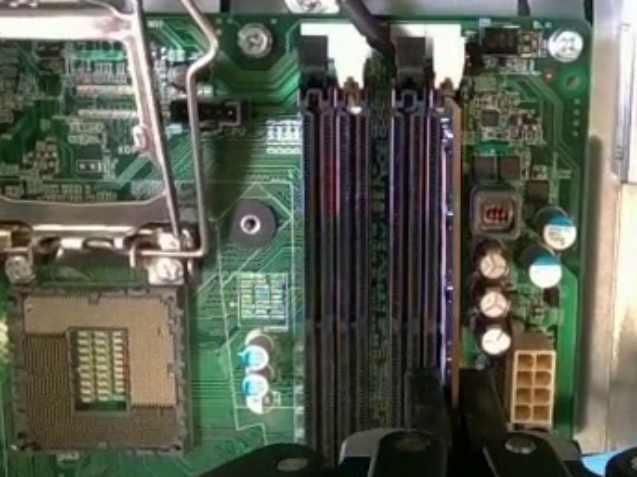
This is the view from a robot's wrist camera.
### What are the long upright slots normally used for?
They are normally used to hold memory modules.

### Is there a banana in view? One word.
No

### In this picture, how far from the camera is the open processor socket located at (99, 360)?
About 19.0 cm

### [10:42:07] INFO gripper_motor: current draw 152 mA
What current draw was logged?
The logged current draw was 152 mA.

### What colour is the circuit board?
The circuit board is green.

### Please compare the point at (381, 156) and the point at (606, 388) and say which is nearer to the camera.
The point at (381, 156)

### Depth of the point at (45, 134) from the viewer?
About 17.8 cm

